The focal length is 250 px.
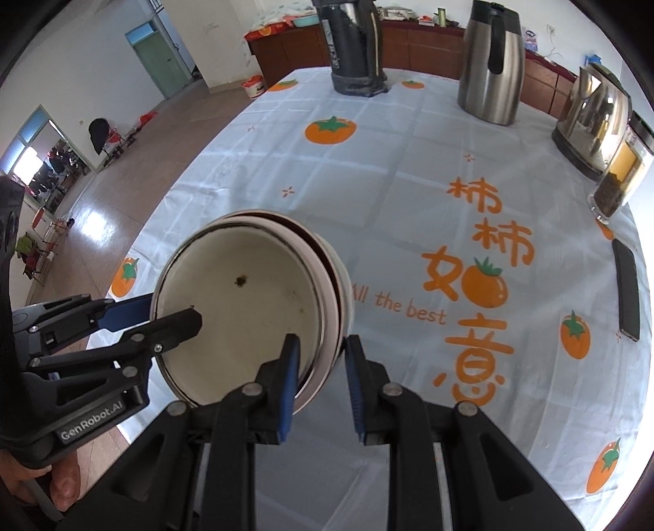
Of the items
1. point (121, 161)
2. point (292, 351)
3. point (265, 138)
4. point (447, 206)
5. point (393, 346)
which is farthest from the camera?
point (121, 161)

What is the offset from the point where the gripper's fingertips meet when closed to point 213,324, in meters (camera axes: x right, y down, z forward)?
(-0.076, -0.005, 0.034)

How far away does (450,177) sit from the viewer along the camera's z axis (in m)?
0.288

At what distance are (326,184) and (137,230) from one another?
2.260m

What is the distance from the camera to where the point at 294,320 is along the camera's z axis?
0.158 metres

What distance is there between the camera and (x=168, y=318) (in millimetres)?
123

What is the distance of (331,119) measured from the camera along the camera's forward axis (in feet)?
1.303

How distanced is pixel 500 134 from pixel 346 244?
375mm

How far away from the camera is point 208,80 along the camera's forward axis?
275.3cm

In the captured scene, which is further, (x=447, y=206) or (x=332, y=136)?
(x=332, y=136)

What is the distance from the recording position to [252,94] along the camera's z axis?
7.687 ft

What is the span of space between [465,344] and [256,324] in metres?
0.190

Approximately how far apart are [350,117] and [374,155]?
0.429 ft

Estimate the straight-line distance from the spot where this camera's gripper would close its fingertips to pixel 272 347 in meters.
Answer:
0.045

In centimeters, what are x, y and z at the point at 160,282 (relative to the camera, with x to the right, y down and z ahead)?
(-9.9, 0.2, 13.3)

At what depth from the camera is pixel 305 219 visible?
1.003 ft

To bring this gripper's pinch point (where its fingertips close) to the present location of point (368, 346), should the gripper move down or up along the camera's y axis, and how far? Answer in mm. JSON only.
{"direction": "down", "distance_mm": 27}

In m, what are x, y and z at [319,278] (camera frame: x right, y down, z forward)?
(0.000, 0.000, 0.122)

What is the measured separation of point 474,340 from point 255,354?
198 mm

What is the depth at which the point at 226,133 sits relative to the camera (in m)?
0.468

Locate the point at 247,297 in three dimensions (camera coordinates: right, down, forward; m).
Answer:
(-0.050, 0.013, 0.169)

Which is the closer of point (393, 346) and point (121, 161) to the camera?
point (393, 346)

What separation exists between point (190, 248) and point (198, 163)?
41.4 centimetres

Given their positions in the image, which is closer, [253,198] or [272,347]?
[272,347]

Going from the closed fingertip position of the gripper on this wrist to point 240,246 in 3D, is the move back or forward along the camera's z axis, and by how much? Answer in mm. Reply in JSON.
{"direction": "forward", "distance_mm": 21}

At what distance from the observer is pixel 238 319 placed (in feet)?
0.551

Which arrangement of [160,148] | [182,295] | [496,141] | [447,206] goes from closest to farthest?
1. [182,295]
2. [447,206]
3. [496,141]
4. [160,148]
